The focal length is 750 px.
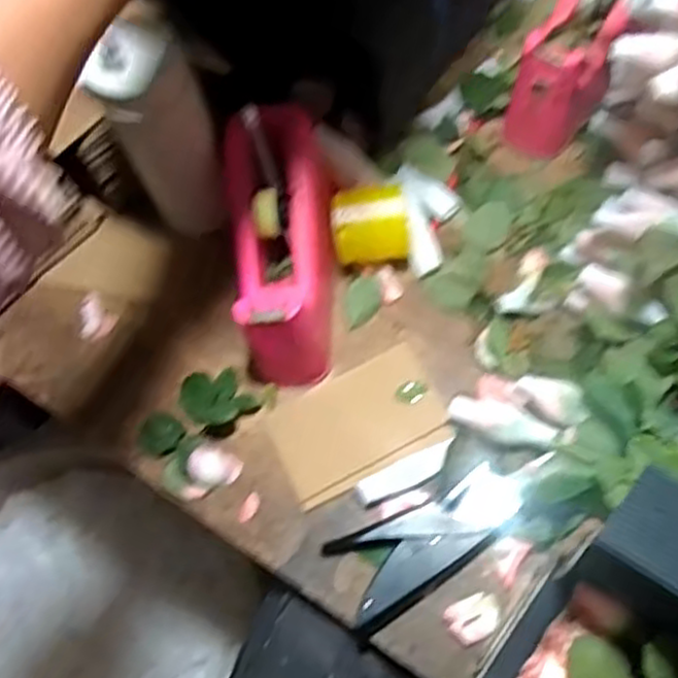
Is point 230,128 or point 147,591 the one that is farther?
point 147,591

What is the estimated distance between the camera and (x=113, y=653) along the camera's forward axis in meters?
1.018

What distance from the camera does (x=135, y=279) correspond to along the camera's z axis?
76.4 cm

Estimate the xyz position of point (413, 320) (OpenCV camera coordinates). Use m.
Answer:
(0.065, -0.014, 0.640)

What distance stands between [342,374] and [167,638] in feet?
1.856

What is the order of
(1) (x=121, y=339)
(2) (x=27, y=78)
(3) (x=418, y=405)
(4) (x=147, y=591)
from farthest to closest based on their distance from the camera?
1. (4) (x=147, y=591)
2. (1) (x=121, y=339)
3. (3) (x=418, y=405)
4. (2) (x=27, y=78)

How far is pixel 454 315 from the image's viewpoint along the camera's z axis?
637 mm

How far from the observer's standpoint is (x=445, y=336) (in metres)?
0.631

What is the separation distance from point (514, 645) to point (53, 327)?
45.8 centimetres

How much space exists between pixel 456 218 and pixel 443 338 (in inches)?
4.35

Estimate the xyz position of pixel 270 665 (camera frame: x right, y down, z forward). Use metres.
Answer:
(-0.052, 0.255, 0.579)

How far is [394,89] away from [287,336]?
25.9 centimetres

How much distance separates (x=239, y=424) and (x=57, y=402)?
16.4 centimetres

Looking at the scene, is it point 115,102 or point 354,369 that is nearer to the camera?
point 115,102

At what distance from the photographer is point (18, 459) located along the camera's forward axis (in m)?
1.162

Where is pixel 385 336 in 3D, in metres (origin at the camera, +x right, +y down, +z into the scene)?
(0.041, -0.001, 0.637)

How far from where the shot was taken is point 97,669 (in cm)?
102.4

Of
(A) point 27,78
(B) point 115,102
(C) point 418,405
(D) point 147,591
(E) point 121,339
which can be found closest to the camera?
(A) point 27,78

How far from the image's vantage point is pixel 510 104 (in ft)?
2.212

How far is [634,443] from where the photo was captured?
0.546 metres

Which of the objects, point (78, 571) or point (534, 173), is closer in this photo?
point (534, 173)

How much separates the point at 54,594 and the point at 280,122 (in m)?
0.783

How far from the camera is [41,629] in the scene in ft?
3.479
